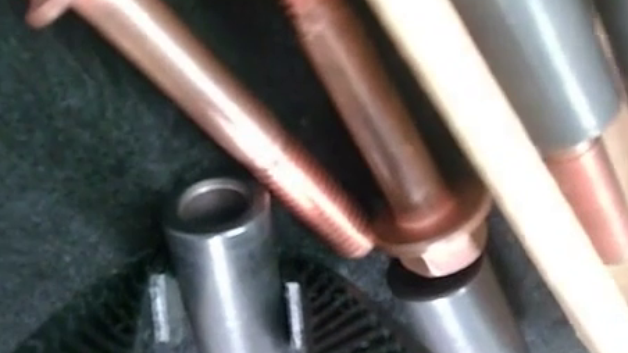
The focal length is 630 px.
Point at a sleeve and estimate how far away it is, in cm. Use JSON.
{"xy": [216, 238], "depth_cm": 10.8}
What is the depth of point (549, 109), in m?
0.108
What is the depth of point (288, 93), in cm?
12.2
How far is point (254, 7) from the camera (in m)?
0.114
